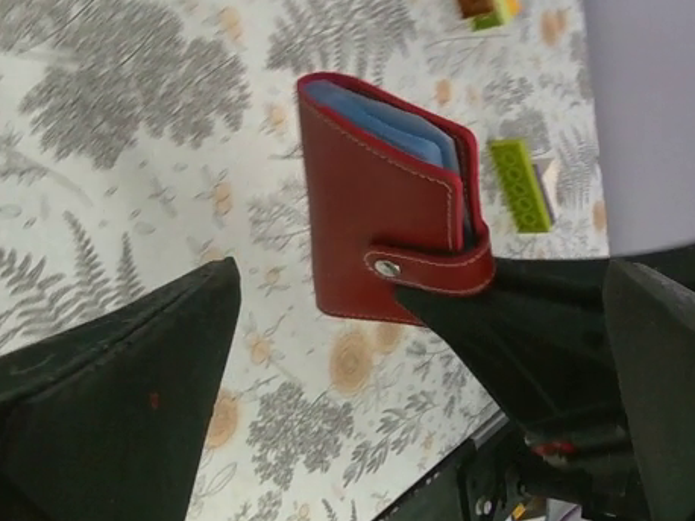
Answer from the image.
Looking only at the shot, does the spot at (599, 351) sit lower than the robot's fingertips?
Yes.
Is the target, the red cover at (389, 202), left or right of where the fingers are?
Should be left.
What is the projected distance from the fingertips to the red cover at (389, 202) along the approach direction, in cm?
Around 6 cm forward.
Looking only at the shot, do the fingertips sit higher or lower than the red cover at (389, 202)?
The fingertips are lower in the shot.
